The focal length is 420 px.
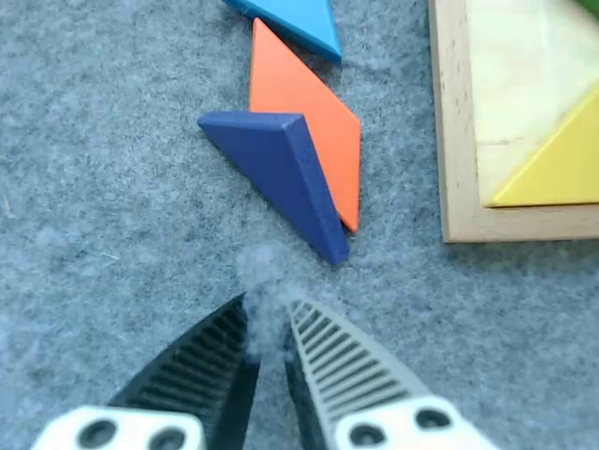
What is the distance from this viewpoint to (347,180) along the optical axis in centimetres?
13.0

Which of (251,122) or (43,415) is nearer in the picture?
(251,122)

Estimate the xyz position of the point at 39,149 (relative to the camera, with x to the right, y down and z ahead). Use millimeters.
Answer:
(-91, -26, 150)

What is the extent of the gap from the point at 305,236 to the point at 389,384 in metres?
0.059

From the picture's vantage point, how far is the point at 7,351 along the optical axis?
5.66 inches

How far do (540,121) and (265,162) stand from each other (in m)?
0.087

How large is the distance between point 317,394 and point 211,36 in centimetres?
12.2

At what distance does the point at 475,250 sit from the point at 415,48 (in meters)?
0.069

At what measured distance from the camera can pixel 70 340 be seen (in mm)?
142

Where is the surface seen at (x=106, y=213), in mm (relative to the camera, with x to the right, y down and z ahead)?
(-66, -4, 146)

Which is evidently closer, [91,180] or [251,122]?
[251,122]

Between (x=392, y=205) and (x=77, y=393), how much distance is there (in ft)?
0.396

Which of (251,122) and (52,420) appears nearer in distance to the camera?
(251,122)

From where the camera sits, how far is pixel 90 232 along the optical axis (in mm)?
145

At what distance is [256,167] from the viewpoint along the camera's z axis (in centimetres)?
12.8

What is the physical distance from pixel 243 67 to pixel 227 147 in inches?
1.25

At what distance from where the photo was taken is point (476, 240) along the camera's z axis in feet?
0.412

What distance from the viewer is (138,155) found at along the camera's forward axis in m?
0.146

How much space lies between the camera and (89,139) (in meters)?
0.149

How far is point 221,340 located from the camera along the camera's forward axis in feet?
0.350

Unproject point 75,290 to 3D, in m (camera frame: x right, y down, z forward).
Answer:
(-0.076, 0.022, 0.144)
